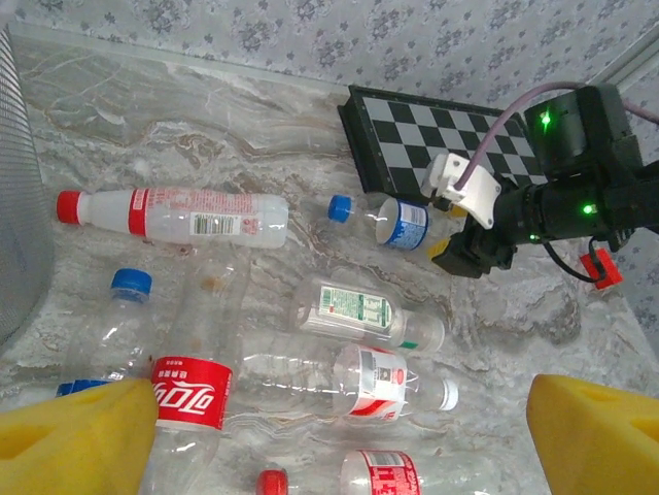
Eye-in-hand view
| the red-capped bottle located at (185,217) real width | 5.0 centimeters. |
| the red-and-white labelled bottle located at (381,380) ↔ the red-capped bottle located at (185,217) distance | 23.1 centimeters. |
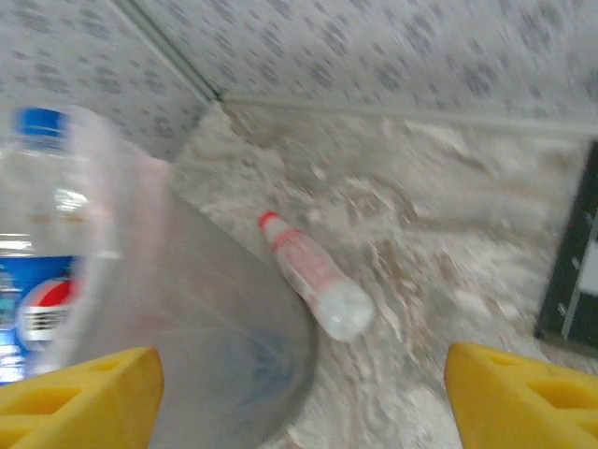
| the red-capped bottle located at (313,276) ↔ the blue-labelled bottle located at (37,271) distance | 23.3 centimeters. |
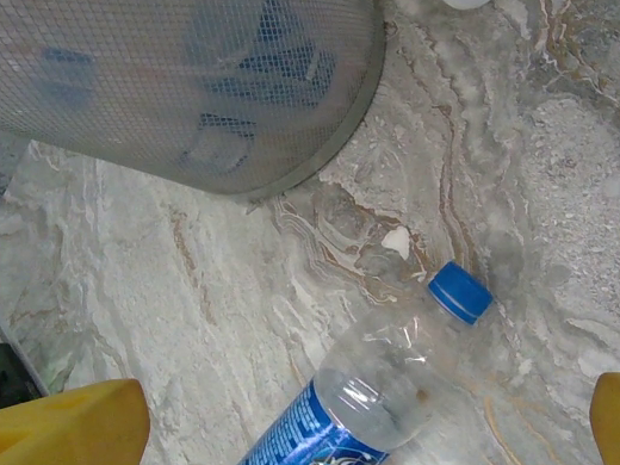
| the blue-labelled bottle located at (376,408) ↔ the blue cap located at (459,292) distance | 7.5 centimeters. |
